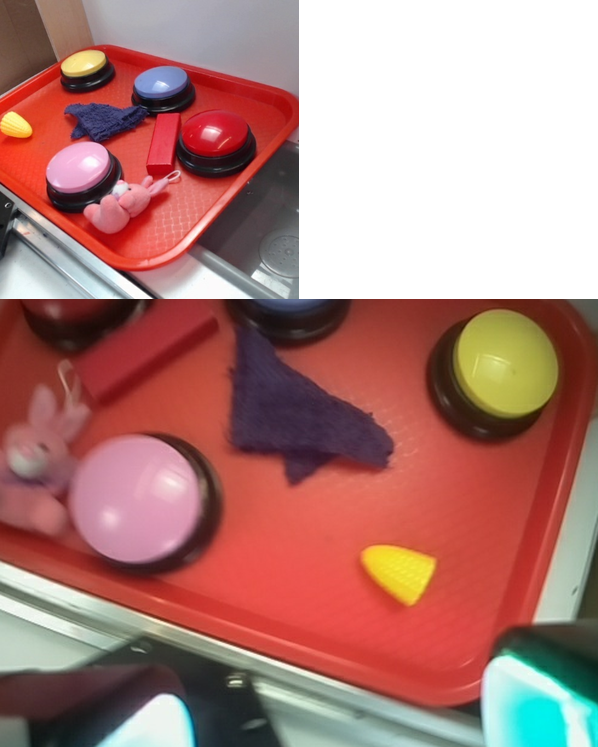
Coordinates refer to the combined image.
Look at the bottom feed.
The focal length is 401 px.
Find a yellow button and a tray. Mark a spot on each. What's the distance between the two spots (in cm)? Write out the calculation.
Yellow button: pixel (504, 365), depth: about 23.6 cm
Tray: pixel (340, 637), depth: about 25.4 cm
Gap in the image plane: about 19.4 cm
Depth gap = 25.4 - 23.6 = 1.8 cm
Distance = sqrt(gap in the image plane^2 + depth gap^2) = sqrt(19.4^2 + 1.8^2) = 19.5 cm
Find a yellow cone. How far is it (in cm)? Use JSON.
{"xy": [398, 574], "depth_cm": 23.4}
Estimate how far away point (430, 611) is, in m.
0.26
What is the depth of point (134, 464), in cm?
21.2
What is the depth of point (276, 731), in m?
0.23
